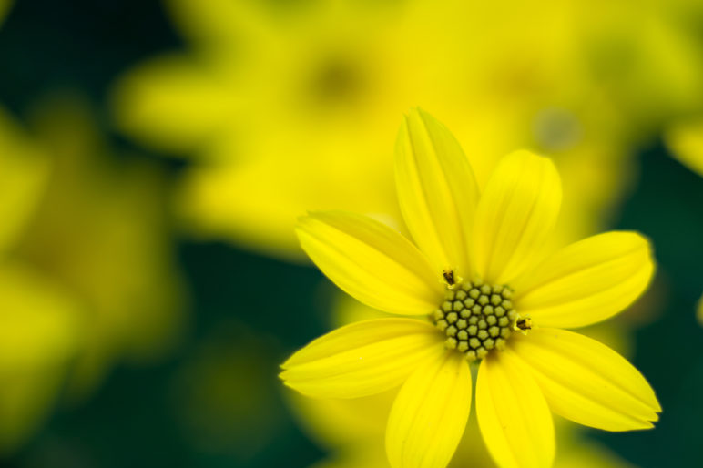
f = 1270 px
- distance camera to the tickseed flower at 474,311: 5.9 inches
- Distance (the spot at pixel 430,334, the spot at pixel 533,178): 0.9 inches
- the tickseed flower at 474,311 to the spot at pixel 356,269 dist: 0.6 inches
- lens-to-spot at pixel 533,178 distance: 5.7 inches
- the spot at pixel 323,363 depth (from camera): 5.5 inches
- the spot at pixel 356,269 range from camera: 5.6 inches
- measured depth of the spot at pixel 430,334: 5.9 inches
